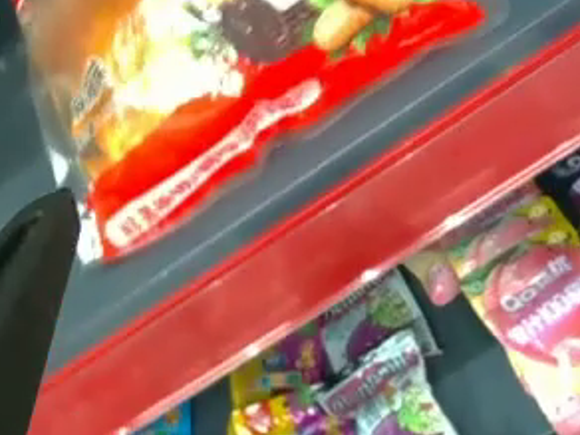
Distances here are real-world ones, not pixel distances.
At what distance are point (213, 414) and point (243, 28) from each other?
53.8cm

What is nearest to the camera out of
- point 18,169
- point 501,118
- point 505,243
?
point 501,118

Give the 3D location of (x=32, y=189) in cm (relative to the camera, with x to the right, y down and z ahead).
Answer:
(-13.1, -1.4, 33.0)

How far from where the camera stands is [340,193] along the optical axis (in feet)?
0.737

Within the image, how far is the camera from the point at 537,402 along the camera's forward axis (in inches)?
21.68

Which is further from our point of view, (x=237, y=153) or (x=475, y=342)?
(x=475, y=342)

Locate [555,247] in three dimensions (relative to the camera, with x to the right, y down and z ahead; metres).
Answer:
(0.231, 0.027, 0.571)

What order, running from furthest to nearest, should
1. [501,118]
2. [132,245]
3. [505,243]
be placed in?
[505,243], [132,245], [501,118]

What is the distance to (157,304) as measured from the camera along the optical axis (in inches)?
9.46

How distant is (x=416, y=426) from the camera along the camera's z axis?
1.834 ft

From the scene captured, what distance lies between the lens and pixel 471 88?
0.729 ft

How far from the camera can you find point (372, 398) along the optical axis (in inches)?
22.94

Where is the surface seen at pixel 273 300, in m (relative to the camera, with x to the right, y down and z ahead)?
(-0.007, 0.031, 0.239)

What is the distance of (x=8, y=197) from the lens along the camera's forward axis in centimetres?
33.7

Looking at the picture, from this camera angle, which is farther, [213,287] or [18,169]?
[18,169]

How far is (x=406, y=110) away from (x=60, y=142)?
0.475ft

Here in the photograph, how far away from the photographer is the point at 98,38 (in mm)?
249

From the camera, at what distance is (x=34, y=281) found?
0.328 feet

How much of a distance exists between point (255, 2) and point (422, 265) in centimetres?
47.3

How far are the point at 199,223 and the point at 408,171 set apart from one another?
0.267 feet

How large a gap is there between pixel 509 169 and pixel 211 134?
0.107 m

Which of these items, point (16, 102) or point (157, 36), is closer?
point (157, 36)

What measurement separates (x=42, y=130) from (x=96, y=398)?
0.380 ft
